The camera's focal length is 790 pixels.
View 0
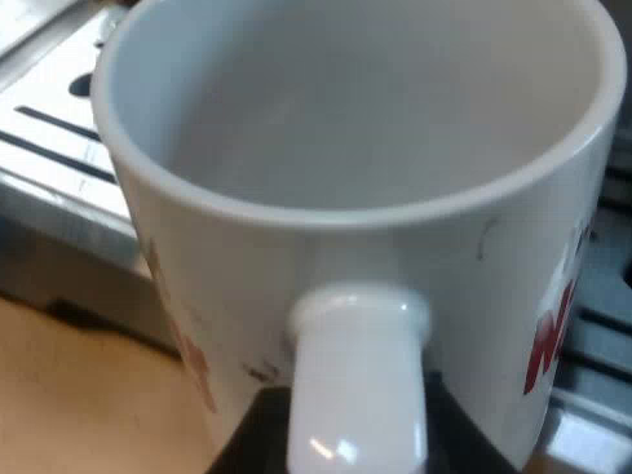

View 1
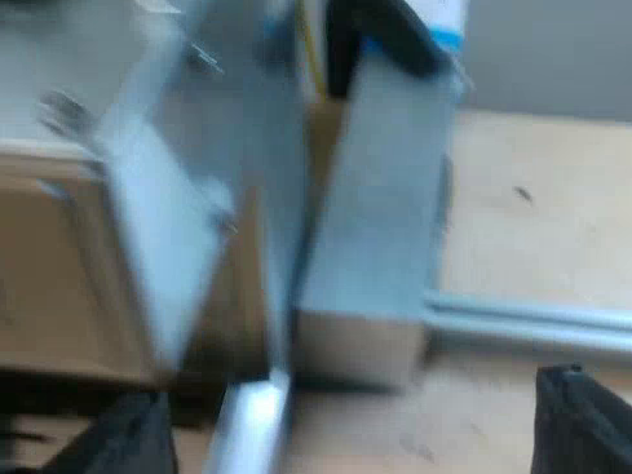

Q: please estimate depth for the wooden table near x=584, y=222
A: 666 mm
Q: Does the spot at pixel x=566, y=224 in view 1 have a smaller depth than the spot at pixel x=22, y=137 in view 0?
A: no
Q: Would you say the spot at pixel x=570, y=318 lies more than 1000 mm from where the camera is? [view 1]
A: no
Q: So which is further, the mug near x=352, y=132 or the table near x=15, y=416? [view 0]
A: the table
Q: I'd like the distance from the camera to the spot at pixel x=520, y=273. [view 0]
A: 117 mm
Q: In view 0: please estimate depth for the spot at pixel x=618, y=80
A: 121 mm
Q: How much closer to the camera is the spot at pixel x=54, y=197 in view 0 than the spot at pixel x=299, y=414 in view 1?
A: 244 mm
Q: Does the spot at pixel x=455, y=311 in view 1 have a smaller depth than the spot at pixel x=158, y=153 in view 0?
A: no
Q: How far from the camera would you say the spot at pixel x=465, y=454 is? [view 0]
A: 83 mm
